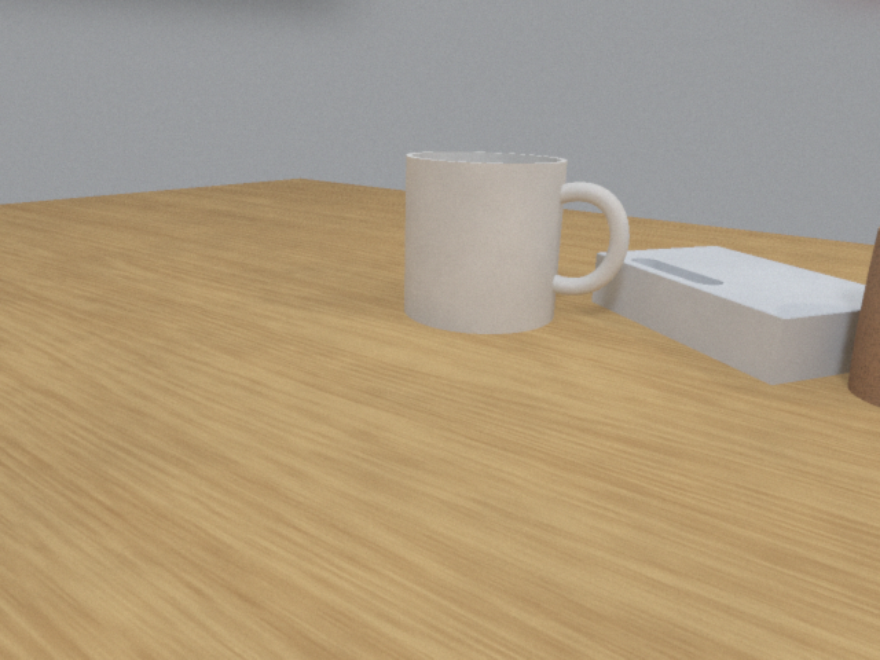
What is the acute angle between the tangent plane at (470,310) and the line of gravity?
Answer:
About 0 deg.
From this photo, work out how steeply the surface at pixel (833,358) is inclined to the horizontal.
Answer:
About 90 deg.
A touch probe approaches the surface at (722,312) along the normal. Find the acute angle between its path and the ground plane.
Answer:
About 0 deg.
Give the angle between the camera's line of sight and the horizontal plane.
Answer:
About 18 deg.
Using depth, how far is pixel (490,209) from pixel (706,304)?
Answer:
About 11.5 cm.
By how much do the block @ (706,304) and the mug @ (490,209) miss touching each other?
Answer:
About 1.9 cm.
